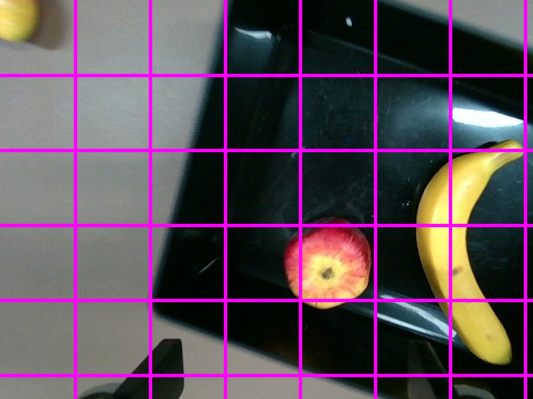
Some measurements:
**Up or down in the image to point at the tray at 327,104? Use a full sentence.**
To point right at the tray at 327,104, the image-frame shift for the gripper is up.

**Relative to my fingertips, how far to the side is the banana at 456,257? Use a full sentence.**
The left/right displacement of the banana at 456,257 relative to the tool tip is 12 cm right.

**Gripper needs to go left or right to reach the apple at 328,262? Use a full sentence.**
The side of the gripper that the apple at 328,262 is on is the right.

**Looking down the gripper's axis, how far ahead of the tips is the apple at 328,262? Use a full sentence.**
The approach-axis offset between the TCP and the apple at 328,262 is 12 cm.

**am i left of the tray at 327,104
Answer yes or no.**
yes

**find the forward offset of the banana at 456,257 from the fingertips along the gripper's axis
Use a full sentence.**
The forward offset of the banana at 456,257 from the gripper's fingertips along the gripper's axis is 14 cm.

